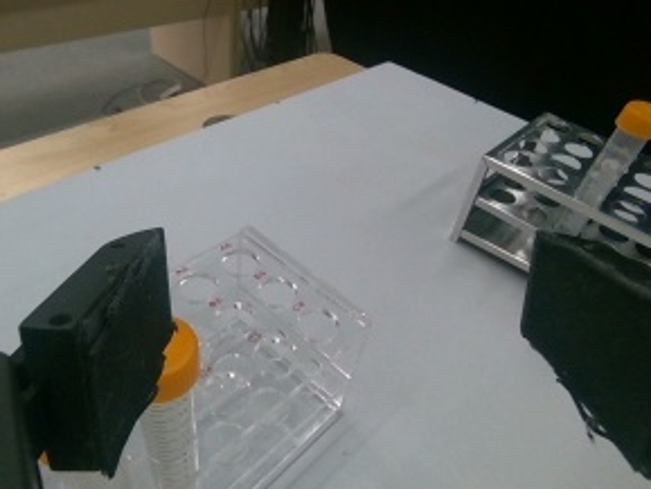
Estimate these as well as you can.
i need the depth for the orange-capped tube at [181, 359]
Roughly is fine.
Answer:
around 0.12 m
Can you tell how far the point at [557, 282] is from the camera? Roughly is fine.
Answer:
around 0.09 m
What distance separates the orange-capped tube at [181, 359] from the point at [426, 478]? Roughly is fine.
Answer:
around 0.16 m
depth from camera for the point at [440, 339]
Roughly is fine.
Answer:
around 0.30 m
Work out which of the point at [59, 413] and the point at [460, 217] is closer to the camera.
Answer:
the point at [59, 413]
